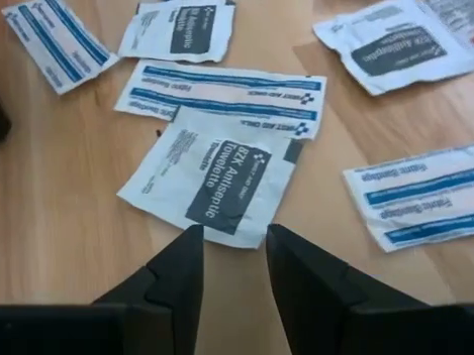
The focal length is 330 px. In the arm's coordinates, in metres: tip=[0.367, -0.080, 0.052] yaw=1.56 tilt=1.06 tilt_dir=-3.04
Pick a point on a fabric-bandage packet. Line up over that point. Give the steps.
Fabric-bandage packet: pixel (442, 196)
Spot straight below the gripper: (240, 253)
Error right in the picture ≈ 0.074 m
Error up in the picture ≈ 0.017 m
Picture right, in the arm's axes = (cos(yaw), sin(yaw)) = (cos(1.56), sin(1.56)) = (0.011, 1.000)
Picture up, in the arm's axes = (-sin(yaw), cos(yaw)) = (-1.000, 0.011)
Move = error right * picture right + error up * picture up = 0.074 * (0.011, 1.000) + 0.017 * (-1.000, 0.011) = (-0.016, 0.074) m
Target = tip + move = (0.367, -0.080) + (-0.016, 0.074) = (0.351, -0.006) m
Length of the move = sqrt((-0.016)^2 + 0.074^2) = 0.076 m
Lined up already (within 0.02 m)? 0.076 >= 0.02, so no
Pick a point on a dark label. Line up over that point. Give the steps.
Dark label: pixel (217, 208)
Spot straight below the gripper: (240, 253)
Error right in the picture ≈ -0.007 m
Error up in the picture ≈ 0.018 m
Picture right, in the arm's axes = (cos(yaw), sin(yaw)) = (cos(1.56), sin(1.56)) = (0.011, 1.000)
Picture up, in the arm's axes = (-sin(yaw), cos(yaw)) = (-1.000, 0.011)
Move = error right * picture right + error up * picture up = -0.007 * (0.011, 1.000) + 0.018 * (-1.000, 0.011) = (-0.018, -0.007) m
Target = tip + move = (0.367, -0.080) + (-0.018, -0.007) = (0.349, -0.087) m
Length of the move = sqrt((-0.018)^2 + (-0.007)^2) = 0.019 m
Lined up already (within 0.02 m)? 0.019 < 0.02, so yes
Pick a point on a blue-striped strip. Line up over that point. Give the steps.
Blue-striped strip: pixel (49, 41)
Spot straight below the gripper: (240, 253)
Error right in the picture ≈ -0.096 m
Error up in the picture ≈ 0.123 m
Picture right, in the arm's axes = (cos(yaw), sin(yaw)) = (cos(1.56), sin(1.56)) = (0.011, 1.000)
Picture up, in the arm's axes = (-sin(yaw), cos(yaw)) = (-1.000, 0.011)
Move = error right * picture right + error up * picture up = -0.096 * (0.011, 1.000) + 0.123 * (-1.000, 0.011) = (-0.124, -0.095) m
Target = tip + move = (0.367, -0.080) + (-0.124, -0.095) = (0.243, -0.175) m
Length of the move = sqrt((-0.124)^2 + (-0.095)^2) = 0.156 m
Lined up already (within 0.02 m)? 0.156 >= 0.02, so no
